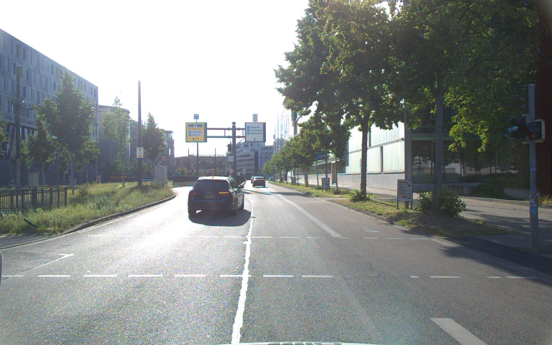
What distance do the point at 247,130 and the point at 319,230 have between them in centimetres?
4364

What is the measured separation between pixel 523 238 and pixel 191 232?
8.64 metres

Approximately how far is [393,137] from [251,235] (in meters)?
27.2

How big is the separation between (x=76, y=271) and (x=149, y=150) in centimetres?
3939

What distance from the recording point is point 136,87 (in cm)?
4098

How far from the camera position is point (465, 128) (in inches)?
982

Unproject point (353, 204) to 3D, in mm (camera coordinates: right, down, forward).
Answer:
(3644, 1653, 23103)

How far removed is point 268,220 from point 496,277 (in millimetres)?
9739

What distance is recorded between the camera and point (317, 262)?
344 inches

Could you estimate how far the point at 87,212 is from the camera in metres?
15.6

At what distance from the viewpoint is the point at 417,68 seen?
14.9 metres

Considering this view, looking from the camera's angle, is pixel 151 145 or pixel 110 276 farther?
pixel 151 145

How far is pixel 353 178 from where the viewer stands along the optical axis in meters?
52.6

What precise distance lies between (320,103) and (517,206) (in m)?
9.71

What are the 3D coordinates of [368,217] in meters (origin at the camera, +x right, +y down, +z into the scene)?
(3.45, 1.78, 18.26)

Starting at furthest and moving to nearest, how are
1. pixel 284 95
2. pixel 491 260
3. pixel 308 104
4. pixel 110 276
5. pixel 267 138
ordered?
pixel 267 138 → pixel 308 104 → pixel 284 95 → pixel 491 260 → pixel 110 276

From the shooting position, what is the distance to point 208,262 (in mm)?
8427

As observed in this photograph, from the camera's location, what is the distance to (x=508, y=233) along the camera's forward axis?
41.6ft

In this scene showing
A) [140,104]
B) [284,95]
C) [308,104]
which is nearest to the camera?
[284,95]

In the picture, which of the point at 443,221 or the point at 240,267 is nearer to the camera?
the point at 240,267

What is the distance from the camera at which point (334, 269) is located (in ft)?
26.2

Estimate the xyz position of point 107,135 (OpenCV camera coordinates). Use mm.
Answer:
(-12946, -2453, 34710)

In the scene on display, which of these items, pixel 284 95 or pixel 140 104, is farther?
pixel 140 104
